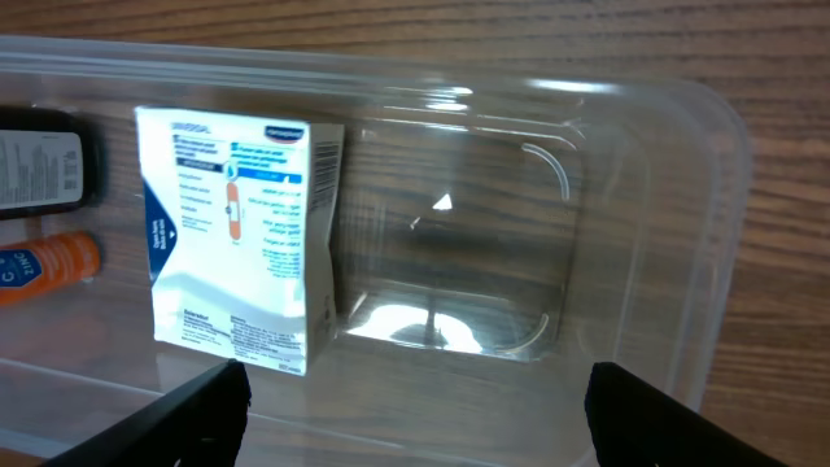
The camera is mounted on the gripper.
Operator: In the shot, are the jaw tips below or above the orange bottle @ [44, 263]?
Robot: Below.
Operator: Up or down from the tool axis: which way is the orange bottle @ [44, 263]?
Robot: Down.
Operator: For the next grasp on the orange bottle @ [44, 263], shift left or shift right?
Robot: Left.
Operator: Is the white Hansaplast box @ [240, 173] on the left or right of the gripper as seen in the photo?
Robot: Left.
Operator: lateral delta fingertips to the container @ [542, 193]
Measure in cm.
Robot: Right by 5.9 centimetres.
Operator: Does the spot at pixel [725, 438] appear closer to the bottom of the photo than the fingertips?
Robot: Yes.
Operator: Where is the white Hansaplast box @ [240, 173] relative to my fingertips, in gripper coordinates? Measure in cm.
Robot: Left by 6.8 centimetres, then up by 2.4 centimetres, then forward by 8.7 centimetres.
